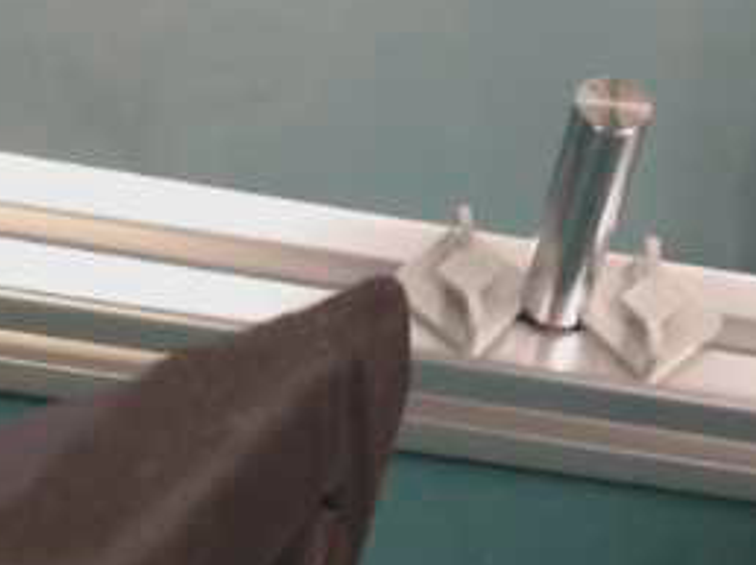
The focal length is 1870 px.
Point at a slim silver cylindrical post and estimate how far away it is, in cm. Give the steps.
Location: (613, 112)
Edges: (549, 191), (619, 214)
Span in the image = √((619 - 549)² + (214 - 191)²) = 74 px
True span ≈ 1.2 cm
Depth = focal length × true span / span in the image = 1870 × 1.2 / 74 = 30.3 cm
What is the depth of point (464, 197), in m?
0.374
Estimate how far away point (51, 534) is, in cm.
8.4
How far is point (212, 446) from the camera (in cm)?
9.9
